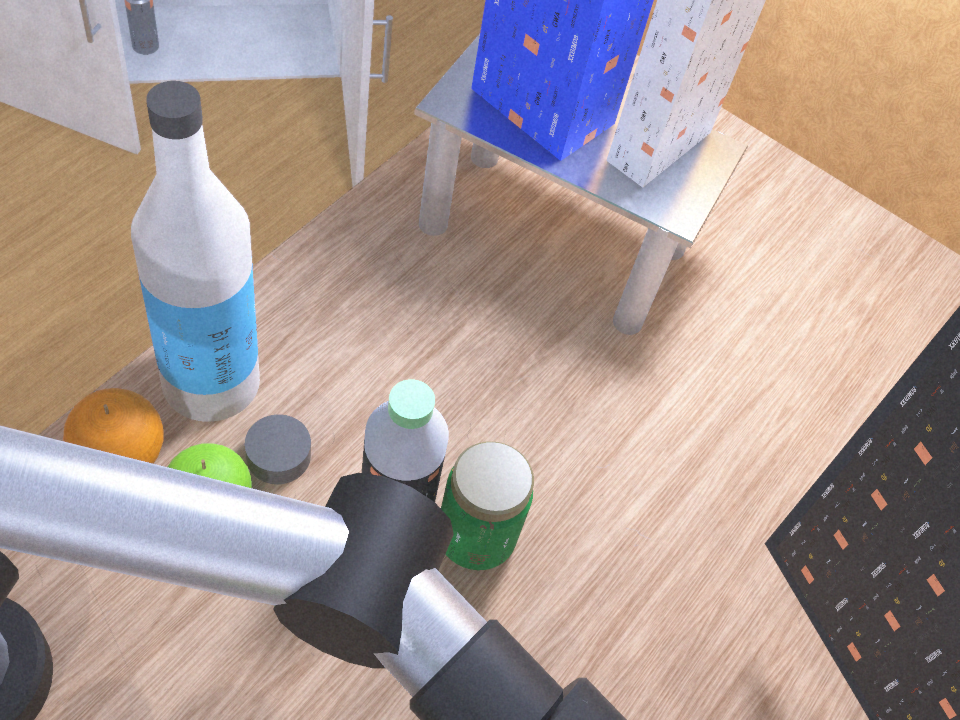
[request] Tell me the distance between the bottle at (407, 438) and the jar at (487, 504).
[reply] 7.1 centimeters
[request] Checking: how far is the spot at pixel (189, 3) from my camera right now?
[reply] 235.2 centimeters
[request] If I'm looking through this camera, how far away is the spot at pixel (78, 430)?
[reply] 78.4 centimeters
[request] When you look at this picture and think about how far things are from the camera, which would you say is nearer, the bottle at (407, 438) or the spot at pixel (471, 0)?
[reply] The bottle at (407, 438)
[request] distance from camera to the jar at (487, 504)?
[reply] 75.0 centimeters
[request] Depth estimate for the spot at pixel (232, 547), please.
[reply] 59.0 centimeters
